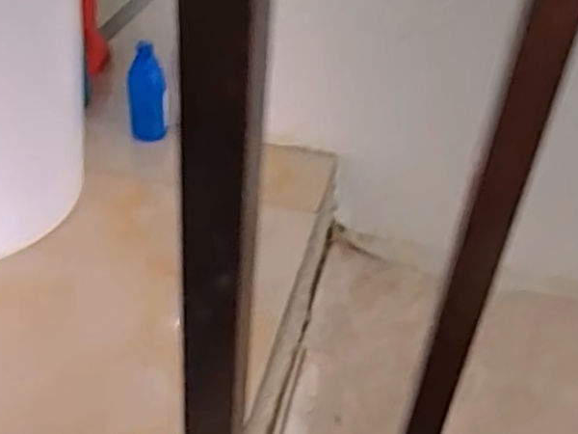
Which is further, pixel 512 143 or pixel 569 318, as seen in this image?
pixel 569 318

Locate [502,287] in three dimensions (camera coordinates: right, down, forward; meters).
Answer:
(0.371, 0.123, 1.267)

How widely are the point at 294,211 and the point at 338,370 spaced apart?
283 millimetres

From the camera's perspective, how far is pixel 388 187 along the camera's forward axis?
136.9cm

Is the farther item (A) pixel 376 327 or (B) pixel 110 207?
(A) pixel 376 327

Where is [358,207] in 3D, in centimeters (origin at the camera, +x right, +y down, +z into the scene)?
(13.4, -1.8, 139.8)

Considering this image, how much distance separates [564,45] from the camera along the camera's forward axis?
1.068 feet

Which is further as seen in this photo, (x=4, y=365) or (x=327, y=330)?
(x=327, y=330)

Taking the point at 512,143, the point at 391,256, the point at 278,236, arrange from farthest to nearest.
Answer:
the point at 391,256, the point at 278,236, the point at 512,143

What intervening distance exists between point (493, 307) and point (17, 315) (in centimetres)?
77.4

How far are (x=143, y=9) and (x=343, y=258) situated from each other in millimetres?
805

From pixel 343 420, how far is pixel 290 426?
3.30 inches

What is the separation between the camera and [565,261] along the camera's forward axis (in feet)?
4.205

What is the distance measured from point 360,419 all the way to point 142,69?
686 millimetres

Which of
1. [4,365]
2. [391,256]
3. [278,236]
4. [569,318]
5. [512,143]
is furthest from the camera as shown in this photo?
[391,256]

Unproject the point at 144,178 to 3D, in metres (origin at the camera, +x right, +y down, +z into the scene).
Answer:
(-0.244, -0.064, 1.222)

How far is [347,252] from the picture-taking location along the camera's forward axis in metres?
1.424

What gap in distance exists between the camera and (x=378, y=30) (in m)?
1.120

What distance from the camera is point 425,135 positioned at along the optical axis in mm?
1296

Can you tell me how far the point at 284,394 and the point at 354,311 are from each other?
262mm

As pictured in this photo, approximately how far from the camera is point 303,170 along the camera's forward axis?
1303mm

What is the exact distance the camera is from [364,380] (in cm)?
121.6

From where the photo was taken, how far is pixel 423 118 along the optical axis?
4.180ft
